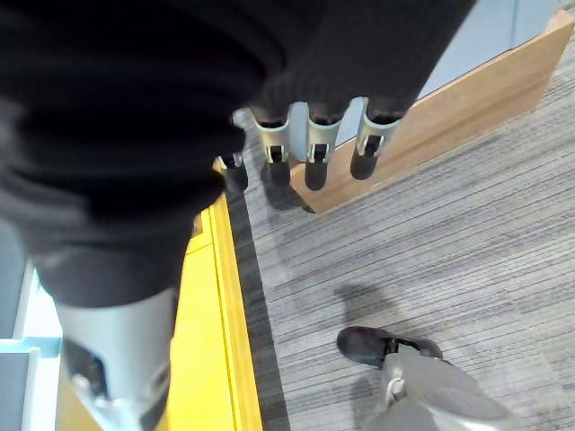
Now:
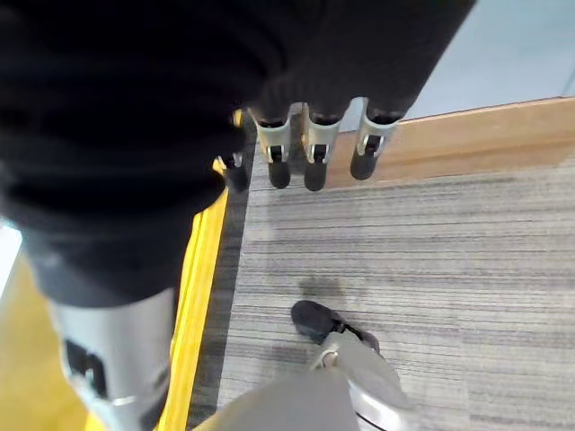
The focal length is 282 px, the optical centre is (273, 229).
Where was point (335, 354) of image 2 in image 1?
[401, 381]
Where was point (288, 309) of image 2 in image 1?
[334, 343]
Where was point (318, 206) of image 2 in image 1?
[323, 231]
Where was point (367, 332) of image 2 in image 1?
[421, 339]
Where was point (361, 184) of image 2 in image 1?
[357, 194]
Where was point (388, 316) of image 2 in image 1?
[435, 314]
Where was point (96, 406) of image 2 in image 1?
on the gripper
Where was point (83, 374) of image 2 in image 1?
on the gripper
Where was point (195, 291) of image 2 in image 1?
[237, 363]
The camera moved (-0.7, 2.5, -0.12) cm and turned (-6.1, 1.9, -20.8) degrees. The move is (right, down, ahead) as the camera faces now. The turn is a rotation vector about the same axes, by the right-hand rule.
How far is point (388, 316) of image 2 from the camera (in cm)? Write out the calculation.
Same point in image 1: (435, 314)
Lens distortion: small
Without the rotation = (435, 314) rotated by (6.1, -1.9, 20.8) degrees = (384, 329)
Disparity in y = 329 - 316 = 13 px
Pixels from centre = 329 - 229 = 100 px
Depth = (focal length * move down - pixels from centre * move ahead) / disparity = (282 * 2.5 - 100 * (-0.12)) / 13 = (705 - (-12)) / 13 = 717 / 13 = 55.2 cm
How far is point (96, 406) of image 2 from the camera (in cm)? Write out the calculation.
Same point in image 1: it moves with the camera, so can't triangulate
Depth by eye ≈ 6.7 cm
